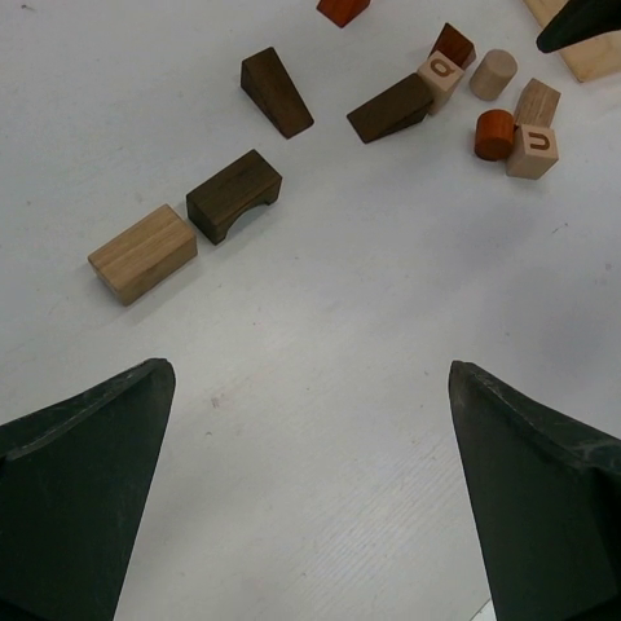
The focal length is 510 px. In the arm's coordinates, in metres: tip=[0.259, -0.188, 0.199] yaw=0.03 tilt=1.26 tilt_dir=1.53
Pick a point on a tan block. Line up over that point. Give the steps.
Tan block: at (142, 251)
Going straight down, the gripper lands at: (256, 444)
Offset right in the image ≈ -0.079 m
Offset up in the image ≈ 0.107 m
Image right, in the arm's axes = (cos(yaw), sin(yaw)) = (cos(0.03), sin(0.03)) = (1.000, 0.030)
Image up, in the arm's axes = (-sin(yaw), cos(yaw)) = (-0.030, 1.000)
Move = offset right × image right + offset up × image up = -0.079 × (1.000, 0.030) + 0.107 × (-0.030, 1.000) = (-0.082, 0.105) m
Target = tip + move = (0.259, -0.188) + (-0.082, 0.105) = (0.177, -0.083) m
Distance to move = √((-0.082)² + 0.105²) = 0.133 m
Lined up before moving (within 0.02 m)? 0.133 ≥ 0.02, so no
